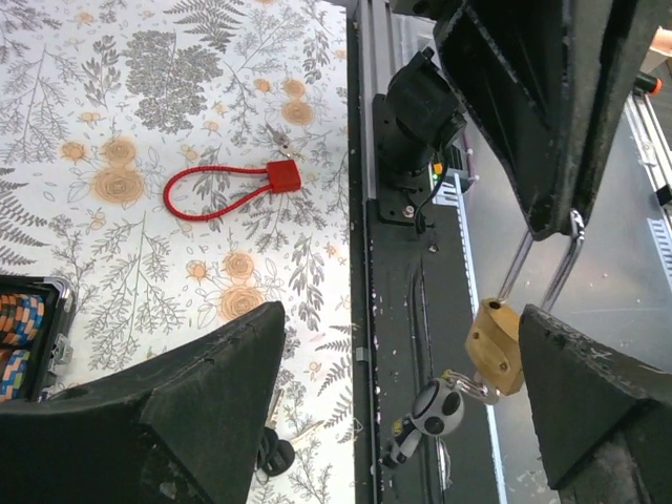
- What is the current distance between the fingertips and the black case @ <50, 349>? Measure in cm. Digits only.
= 32.3
